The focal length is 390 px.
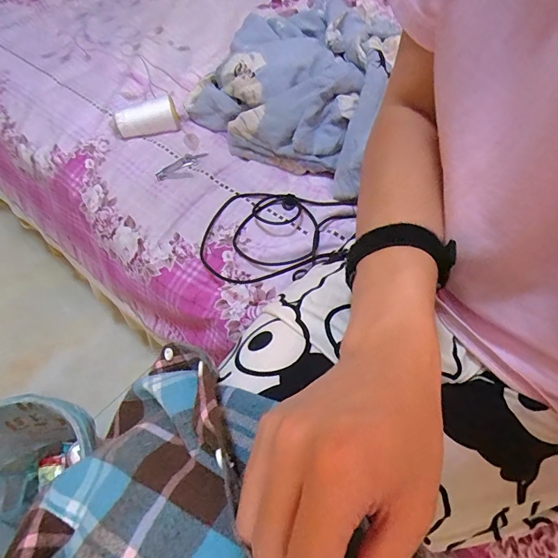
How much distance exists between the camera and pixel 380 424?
169mm

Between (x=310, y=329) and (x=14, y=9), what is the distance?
3.182 ft

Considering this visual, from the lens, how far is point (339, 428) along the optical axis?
0.167 meters

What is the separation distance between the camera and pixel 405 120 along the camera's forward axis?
30.8cm

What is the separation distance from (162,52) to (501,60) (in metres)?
0.824

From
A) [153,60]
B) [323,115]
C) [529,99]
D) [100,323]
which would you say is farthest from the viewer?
[100,323]

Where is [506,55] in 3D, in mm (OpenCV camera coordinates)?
(126, -124, 216)

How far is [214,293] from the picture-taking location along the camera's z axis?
567 millimetres

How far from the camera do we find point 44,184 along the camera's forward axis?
729 mm

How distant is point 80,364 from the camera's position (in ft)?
3.148

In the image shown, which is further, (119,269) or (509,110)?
(119,269)

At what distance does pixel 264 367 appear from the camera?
295 mm

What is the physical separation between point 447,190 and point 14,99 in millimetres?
831

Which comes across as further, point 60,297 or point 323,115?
point 60,297

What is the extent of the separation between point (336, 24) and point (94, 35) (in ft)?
1.751

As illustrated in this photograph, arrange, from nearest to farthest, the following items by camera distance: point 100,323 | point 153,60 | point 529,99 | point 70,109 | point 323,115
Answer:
point 529,99 → point 323,115 → point 70,109 → point 153,60 → point 100,323

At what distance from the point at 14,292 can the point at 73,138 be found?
0.535 metres

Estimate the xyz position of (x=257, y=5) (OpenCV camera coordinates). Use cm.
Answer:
(-5.9, -73.9, 104.6)

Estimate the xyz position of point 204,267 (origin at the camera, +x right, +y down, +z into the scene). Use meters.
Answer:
(-0.111, -0.017, 0.583)

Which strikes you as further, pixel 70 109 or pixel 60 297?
pixel 60 297

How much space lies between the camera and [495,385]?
1.102 ft

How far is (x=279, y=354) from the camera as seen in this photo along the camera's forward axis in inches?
11.84

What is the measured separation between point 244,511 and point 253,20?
0.844 meters
